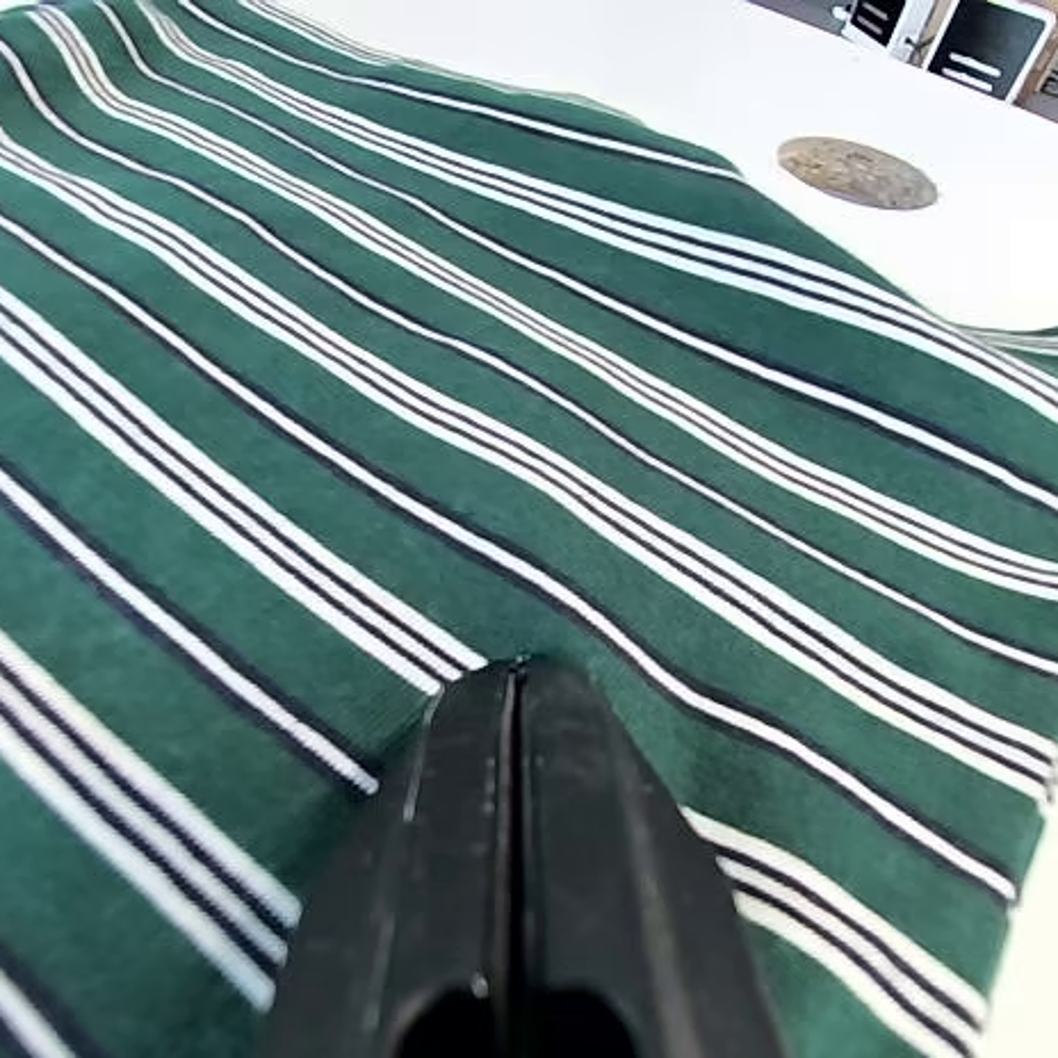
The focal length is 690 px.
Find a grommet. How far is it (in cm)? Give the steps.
Location: (858, 172)
Opposite edges: (778, 147), (936, 199)
Span in pixels = √((936 − 778)² + (199 − 147)²) = 166 px
Physical span ≈ 6.3 cm
Distance = focal length × physical span / span in pixels = 690 × 6.3 / 166 = 26.2 cm
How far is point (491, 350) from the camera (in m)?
0.146
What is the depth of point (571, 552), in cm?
11.1
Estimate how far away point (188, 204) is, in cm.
16.8
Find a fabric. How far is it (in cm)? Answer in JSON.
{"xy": [163, 454], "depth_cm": 11.9}
